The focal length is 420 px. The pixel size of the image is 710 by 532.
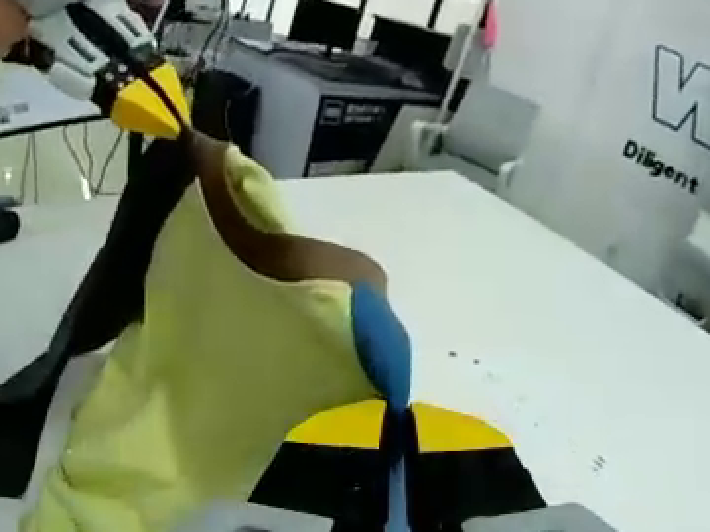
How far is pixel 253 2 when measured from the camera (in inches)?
210.06

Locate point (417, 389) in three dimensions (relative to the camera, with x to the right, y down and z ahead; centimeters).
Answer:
(6.6, 13.7, 44.1)

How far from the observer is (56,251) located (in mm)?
445

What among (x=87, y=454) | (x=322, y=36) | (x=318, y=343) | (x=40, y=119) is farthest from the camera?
(x=322, y=36)

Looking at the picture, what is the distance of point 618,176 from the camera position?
2.138 meters

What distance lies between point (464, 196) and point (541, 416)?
67.3 centimetres

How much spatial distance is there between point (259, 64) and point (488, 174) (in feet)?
5.185

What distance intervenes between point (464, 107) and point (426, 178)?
158.3cm

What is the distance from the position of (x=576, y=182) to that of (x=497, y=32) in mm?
1101

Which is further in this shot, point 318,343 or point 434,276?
point 434,276

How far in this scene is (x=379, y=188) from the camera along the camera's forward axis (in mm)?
893

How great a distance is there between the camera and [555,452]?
1.278 feet

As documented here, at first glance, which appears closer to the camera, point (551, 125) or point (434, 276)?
point (434, 276)

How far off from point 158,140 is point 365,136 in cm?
225.4

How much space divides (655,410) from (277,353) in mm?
579

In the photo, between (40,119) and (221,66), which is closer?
(40,119)

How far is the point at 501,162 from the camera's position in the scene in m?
2.225

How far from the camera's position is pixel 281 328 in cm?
16.5

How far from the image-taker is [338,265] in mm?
157

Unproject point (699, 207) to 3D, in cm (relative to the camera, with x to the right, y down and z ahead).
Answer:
(199.2, -26.6, 179.6)

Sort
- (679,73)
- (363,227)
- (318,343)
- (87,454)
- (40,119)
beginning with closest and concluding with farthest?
(318,343) < (87,454) < (40,119) < (363,227) < (679,73)

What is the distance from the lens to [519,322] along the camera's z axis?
590 millimetres

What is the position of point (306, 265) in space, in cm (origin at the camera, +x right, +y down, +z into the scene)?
(-1.8, 0.0, 15.9)
